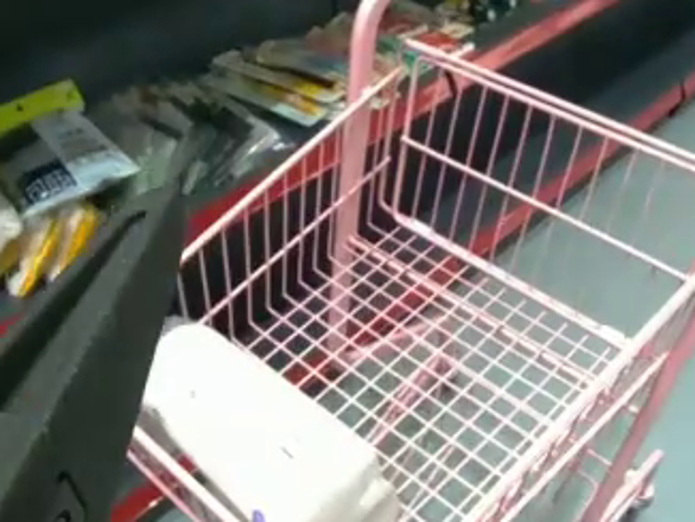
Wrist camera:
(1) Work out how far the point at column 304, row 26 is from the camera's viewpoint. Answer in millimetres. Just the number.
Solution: 1221
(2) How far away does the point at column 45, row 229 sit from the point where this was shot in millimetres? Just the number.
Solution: 853
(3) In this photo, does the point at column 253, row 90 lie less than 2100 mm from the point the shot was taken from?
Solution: Yes.
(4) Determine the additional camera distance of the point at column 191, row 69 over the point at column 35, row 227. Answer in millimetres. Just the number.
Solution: 281
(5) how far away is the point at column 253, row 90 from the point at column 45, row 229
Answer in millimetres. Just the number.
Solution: 380
